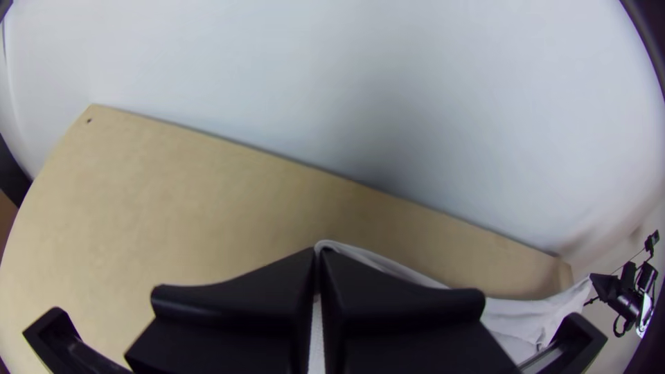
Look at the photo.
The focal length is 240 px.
(1) Looking at this photo, is point [202, 221] or point [222, 171] farther from where the picture was taken?
Solution: I think point [222, 171].
(2) Which is farther away in this picture, point [437, 235] or point [512, 100]?
Solution: Point [437, 235] is the more distant one.
(3) Which of point [160, 245] or point [443, 93] is the shorter distance from the camera?
Solution: That would be point [160, 245].
(4) Please tell me the depth of point [443, 269] as seen from the camera.
Solution: Maybe 21.8 centimetres.
